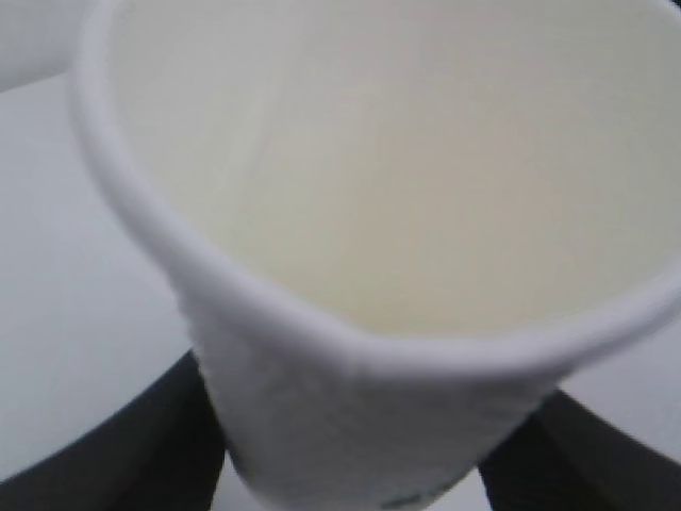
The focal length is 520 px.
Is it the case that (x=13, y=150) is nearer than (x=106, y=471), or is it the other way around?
(x=106, y=471)

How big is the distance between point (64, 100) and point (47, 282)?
181mm

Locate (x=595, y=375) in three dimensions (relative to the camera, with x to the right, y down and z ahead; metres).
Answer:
(0.115, 0.062, 0.238)

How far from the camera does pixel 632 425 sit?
221 millimetres

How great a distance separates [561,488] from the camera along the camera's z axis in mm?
75

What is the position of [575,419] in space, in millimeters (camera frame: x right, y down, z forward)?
(36, 28, 80)

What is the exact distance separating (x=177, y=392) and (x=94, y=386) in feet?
0.482

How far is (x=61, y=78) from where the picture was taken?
400 mm

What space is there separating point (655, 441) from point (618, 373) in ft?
0.107

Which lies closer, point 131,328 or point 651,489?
point 651,489

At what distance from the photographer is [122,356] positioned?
0.224m

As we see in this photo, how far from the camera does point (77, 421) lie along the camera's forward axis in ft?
0.661

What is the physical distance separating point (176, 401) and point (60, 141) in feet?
1.008

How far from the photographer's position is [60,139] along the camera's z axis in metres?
0.337

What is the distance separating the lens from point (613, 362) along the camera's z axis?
24.5 cm

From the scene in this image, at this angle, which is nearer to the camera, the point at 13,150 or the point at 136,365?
the point at 136,365

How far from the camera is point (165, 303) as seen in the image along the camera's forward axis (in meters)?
0.246
